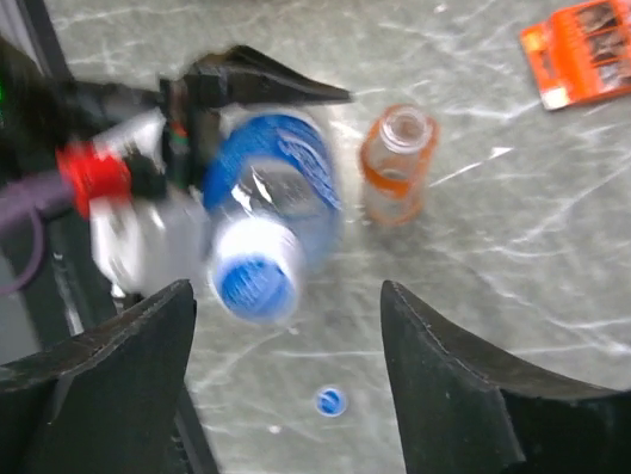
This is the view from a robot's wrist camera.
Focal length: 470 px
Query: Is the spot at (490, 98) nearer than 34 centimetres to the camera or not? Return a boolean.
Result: False
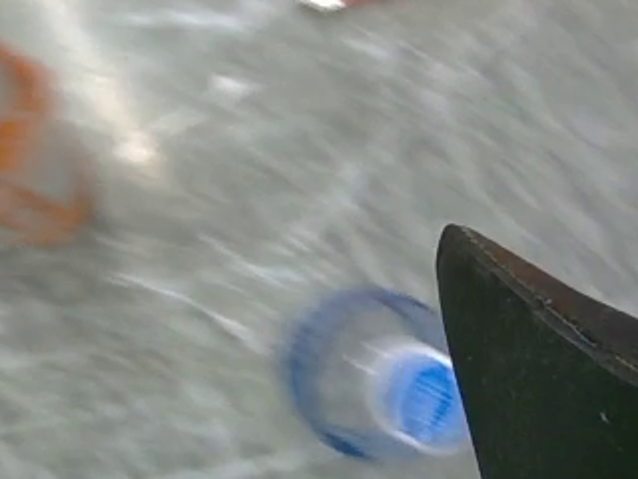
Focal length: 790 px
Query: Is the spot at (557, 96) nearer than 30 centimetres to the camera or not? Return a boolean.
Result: False
